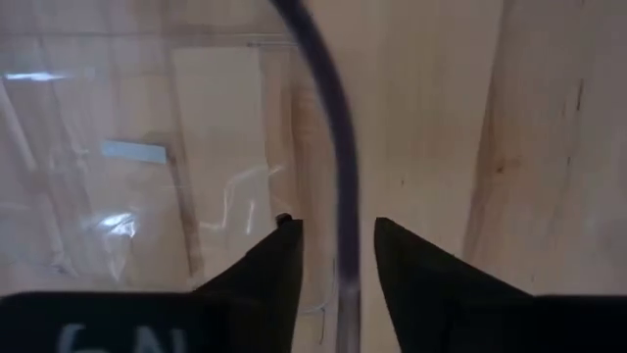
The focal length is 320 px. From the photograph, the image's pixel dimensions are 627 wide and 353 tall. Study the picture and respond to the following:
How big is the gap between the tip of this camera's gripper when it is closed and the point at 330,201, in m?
0.04

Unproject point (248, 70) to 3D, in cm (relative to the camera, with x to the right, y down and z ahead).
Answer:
(-2.9, -4.7, 13.7)

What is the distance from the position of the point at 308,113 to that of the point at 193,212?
0.283ft

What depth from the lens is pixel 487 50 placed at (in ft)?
0.39

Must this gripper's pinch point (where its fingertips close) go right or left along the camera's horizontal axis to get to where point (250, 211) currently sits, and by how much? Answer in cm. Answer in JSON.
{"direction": "left", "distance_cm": 4.4}

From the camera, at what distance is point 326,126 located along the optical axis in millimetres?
139

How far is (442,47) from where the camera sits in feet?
0.40

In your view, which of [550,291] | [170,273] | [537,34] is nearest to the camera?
[537,34]

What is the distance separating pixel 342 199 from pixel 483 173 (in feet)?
0.20

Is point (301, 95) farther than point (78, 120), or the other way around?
point (78, 120)

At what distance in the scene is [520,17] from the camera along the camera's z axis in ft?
0.37

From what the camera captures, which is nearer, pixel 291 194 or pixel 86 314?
pixel 86 314

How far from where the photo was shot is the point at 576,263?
0.14 m

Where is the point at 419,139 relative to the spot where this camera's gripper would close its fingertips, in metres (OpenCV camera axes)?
(0.034, -0.036, 0.026)

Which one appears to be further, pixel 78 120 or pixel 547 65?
pixel 78 120

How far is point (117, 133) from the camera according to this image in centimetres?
16.1

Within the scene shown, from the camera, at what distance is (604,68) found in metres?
0.11

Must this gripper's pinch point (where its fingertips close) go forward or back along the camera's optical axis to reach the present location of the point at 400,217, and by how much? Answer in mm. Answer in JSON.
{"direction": "forward", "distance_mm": 38}

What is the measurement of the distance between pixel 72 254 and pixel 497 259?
25.0 centimetres

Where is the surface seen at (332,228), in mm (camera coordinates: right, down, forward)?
(8, 24, 156)

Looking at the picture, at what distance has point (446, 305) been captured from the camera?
0.06 meters

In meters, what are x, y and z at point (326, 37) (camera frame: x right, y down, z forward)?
(0.004, -0.057, 0.127)

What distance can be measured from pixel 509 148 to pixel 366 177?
0.06m

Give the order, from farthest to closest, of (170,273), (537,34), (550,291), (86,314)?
1. (170,273)
2. (550,291)
3. (537,34)
4. (86,314)

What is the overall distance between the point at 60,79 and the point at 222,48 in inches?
3.57

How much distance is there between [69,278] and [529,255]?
275mm

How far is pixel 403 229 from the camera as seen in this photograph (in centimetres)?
9.4
